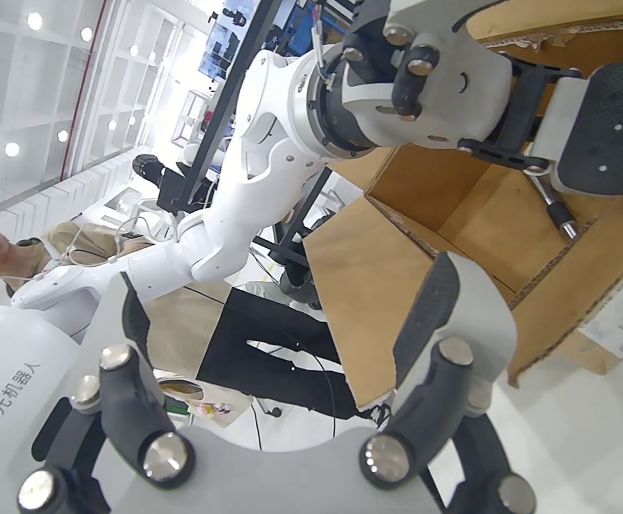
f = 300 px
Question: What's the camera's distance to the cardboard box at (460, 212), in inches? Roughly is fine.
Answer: ~19 inches.

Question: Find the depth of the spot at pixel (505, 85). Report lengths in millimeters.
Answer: ~137 millimeters.

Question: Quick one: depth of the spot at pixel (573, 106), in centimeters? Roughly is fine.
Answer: ~13 centimeters.

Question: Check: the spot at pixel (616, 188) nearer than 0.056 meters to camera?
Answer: Nope.

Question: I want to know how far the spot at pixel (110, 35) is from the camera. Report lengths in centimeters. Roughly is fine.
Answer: ~390 centimeters.

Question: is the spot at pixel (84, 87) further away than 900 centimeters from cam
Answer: Nope.

